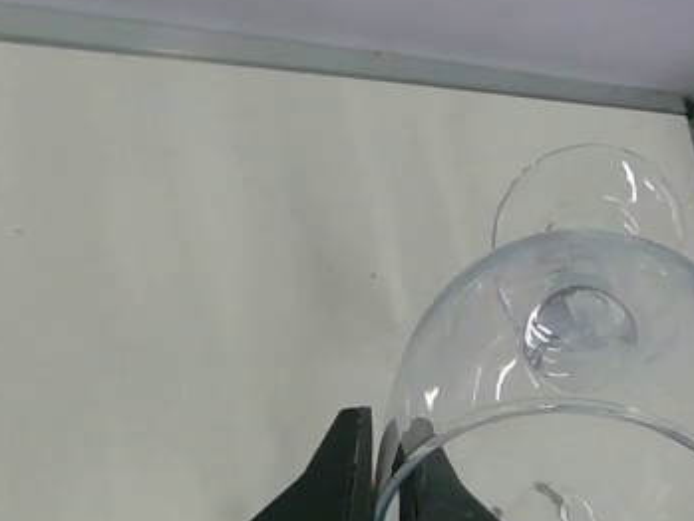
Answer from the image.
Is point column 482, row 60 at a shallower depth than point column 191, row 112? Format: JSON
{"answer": false}

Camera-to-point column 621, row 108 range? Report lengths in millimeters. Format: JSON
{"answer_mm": 803}

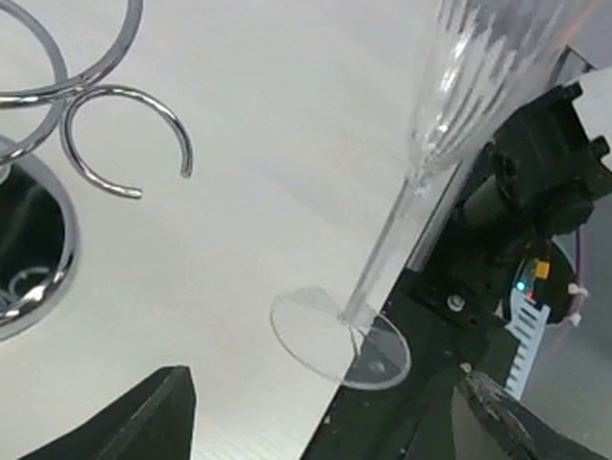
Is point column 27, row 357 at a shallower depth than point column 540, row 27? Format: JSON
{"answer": false}

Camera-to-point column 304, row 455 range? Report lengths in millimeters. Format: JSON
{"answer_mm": 478}

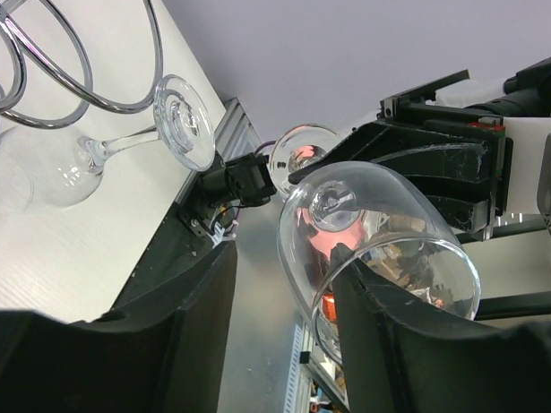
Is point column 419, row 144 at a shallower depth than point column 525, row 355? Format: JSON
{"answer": false}

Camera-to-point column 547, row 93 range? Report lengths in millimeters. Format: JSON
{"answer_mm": 245}

